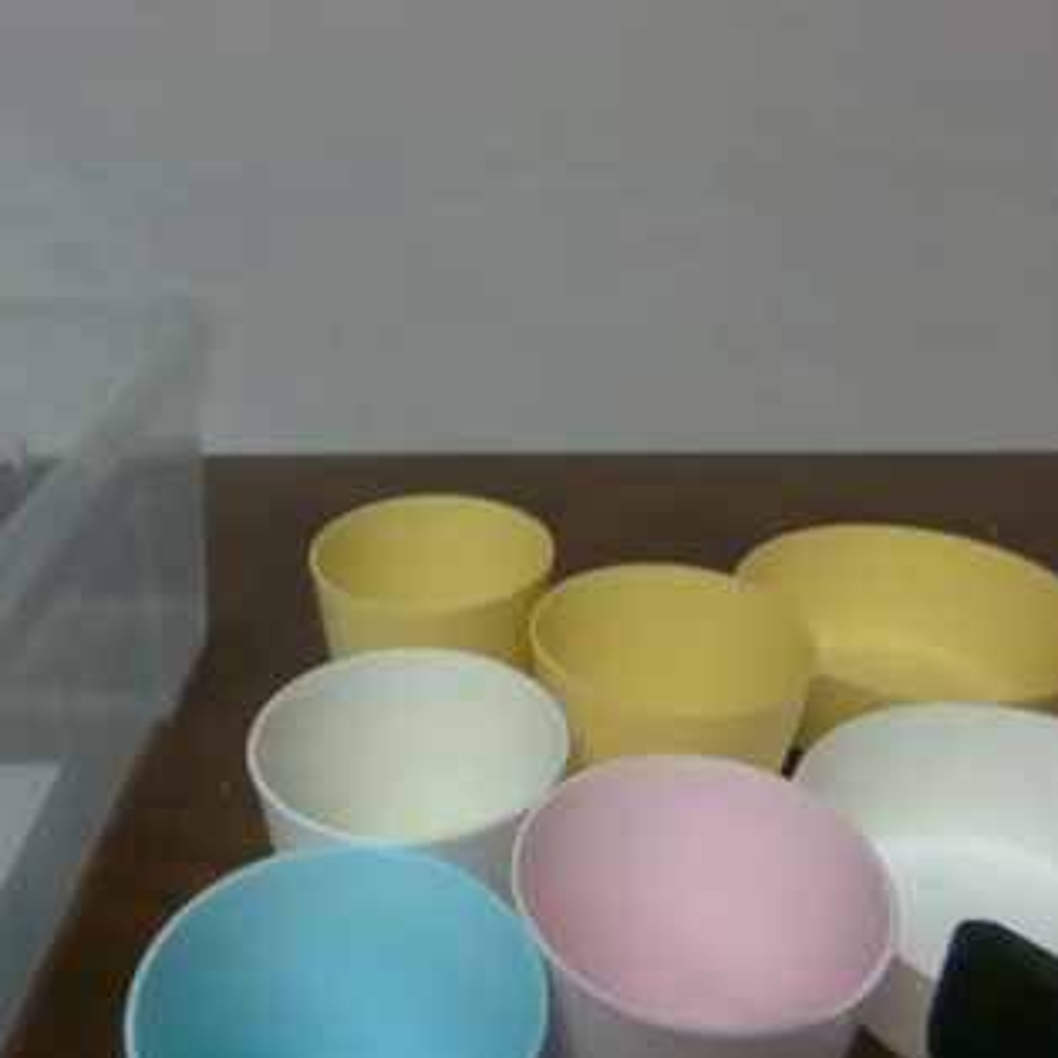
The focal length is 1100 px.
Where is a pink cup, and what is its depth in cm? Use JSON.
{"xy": [709, 908], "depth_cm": 26.0}
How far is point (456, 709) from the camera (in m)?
0.298
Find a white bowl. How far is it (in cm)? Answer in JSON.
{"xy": [1046, 830], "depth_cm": 32.2}
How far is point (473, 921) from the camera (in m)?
0.220
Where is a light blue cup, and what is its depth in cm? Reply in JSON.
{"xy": [341, 978], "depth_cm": 24.4}
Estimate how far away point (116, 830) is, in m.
0.363
